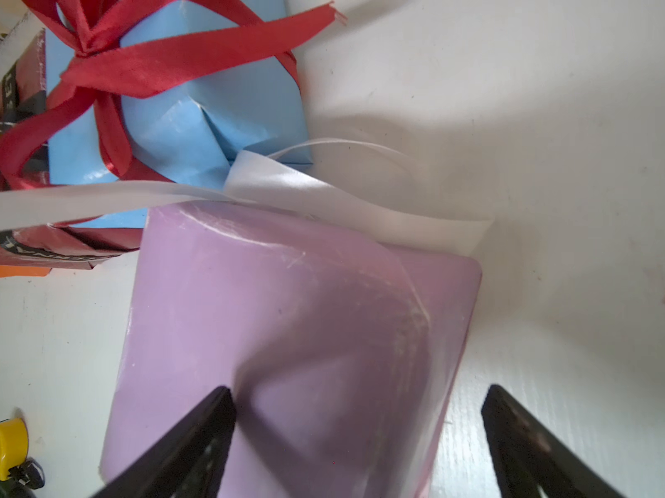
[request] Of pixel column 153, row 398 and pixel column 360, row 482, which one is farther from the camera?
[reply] Pixel column 153, row 398.
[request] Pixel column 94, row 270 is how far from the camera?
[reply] 12.5 inches.
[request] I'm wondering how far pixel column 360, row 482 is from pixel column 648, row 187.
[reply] 5.7 inches.
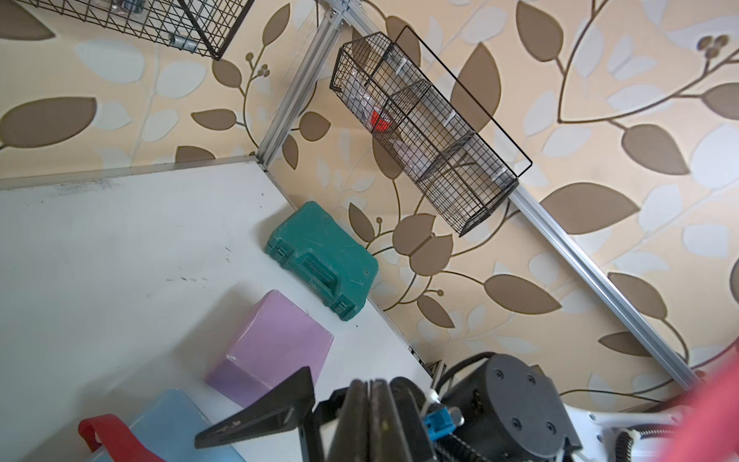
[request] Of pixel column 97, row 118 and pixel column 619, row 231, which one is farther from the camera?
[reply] Pixel column 619, row 231.
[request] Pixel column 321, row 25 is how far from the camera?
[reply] 24.8 inches.
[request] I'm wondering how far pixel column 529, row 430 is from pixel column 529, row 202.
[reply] 17.9 inches.
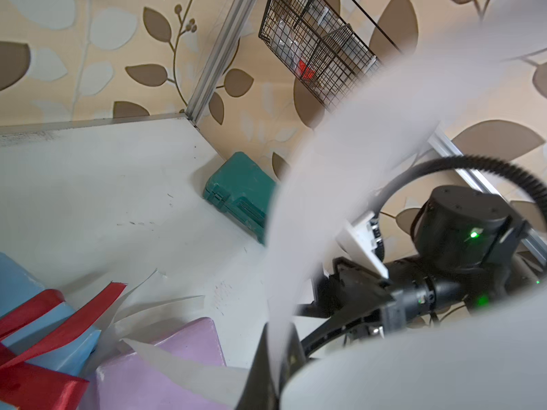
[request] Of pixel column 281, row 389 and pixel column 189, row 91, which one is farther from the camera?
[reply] Pixel column 189, row 91.
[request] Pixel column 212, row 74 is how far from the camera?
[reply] 25.8 inches.
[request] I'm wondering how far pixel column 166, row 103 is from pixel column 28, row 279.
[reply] 20.6 inches.
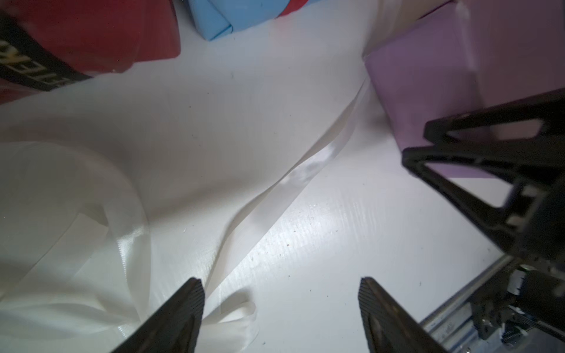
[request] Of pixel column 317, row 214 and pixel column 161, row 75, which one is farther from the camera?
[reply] Pixel column 317, row 214.
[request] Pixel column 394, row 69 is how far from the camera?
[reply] 6.8 inches.
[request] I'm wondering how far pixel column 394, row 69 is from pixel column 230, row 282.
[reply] 8.8 inches.
